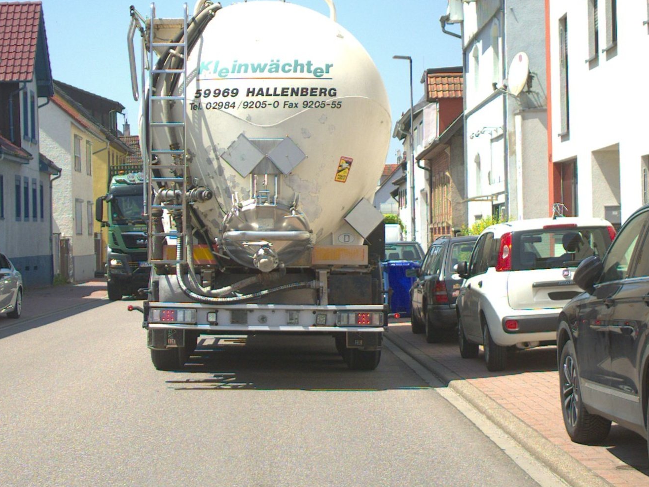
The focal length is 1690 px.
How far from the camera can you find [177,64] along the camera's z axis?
16.1 meters

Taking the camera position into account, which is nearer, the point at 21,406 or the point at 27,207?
the point at 21,406

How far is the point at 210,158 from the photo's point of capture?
1589 cm

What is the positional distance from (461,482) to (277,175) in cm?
611

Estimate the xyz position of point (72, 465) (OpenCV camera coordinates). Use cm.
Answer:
(-161, 141, 1079)

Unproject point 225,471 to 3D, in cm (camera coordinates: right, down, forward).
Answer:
(-62, 142, 1061)

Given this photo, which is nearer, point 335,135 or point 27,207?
point 335,135

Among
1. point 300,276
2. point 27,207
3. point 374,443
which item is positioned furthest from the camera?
point 27,207

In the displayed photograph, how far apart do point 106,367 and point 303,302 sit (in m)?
4.11

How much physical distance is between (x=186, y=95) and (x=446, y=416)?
13.7ft

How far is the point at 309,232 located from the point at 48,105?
44.6m

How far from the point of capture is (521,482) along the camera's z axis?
1019cm

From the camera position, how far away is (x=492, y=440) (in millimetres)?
12238

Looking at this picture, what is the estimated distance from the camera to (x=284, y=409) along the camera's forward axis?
14.3 m

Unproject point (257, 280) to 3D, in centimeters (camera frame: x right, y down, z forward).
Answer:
(-65, 36, 1646)

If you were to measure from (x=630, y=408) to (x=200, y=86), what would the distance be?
727cm

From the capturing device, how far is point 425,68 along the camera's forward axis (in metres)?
62.0

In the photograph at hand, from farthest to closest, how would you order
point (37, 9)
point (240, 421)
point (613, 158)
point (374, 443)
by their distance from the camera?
point (37, 9) > point (613, 158) > point (240, 421) > point (374, 443)

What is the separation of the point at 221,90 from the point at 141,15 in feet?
3.34

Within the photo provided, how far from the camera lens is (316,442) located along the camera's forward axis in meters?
12.1

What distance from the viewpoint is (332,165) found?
1591cm

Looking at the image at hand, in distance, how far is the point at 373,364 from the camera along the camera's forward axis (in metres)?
18.2

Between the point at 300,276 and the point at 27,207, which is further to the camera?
the point at 27,207
